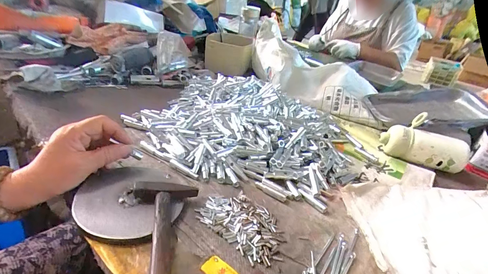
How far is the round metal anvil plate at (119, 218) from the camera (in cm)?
34.0
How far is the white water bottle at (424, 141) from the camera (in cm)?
53.9
